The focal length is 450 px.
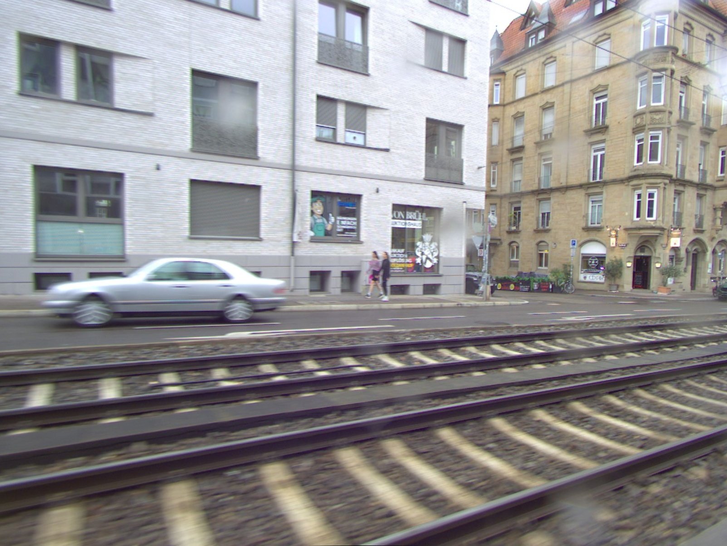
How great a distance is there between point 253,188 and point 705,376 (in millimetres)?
13459

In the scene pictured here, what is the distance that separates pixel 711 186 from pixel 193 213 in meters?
35.6

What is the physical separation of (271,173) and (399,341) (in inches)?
393

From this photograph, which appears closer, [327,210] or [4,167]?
[4,167]

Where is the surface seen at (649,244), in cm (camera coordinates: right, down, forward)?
(1885, -183, 2943)

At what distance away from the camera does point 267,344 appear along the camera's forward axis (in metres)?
7.13

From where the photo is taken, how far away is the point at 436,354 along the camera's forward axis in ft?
25.0

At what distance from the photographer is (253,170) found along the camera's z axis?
15.4m

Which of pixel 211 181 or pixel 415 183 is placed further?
pixel 415 183

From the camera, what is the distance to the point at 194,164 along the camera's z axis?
14.5m

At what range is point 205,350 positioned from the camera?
6623mm

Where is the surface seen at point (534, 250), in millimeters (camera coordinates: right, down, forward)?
(13894, -1749, 36253)

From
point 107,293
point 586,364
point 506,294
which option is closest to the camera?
point 586,364

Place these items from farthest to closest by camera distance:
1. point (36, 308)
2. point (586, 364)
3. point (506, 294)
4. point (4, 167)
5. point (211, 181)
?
point (506, 294), point (211, 181), point (4, 167), point (36, 308), point (586, 364)

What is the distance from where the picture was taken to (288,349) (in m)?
6.78

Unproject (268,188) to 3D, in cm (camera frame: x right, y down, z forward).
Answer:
(-333, -286, 1571)

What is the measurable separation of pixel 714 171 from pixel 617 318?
2849 centimetres

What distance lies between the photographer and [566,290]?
28032mm

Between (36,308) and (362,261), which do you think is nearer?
(36,308)

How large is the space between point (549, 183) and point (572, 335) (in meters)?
27.9

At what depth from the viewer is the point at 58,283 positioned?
13.4 metres

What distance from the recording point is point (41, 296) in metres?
11.8

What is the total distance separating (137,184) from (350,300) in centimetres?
744
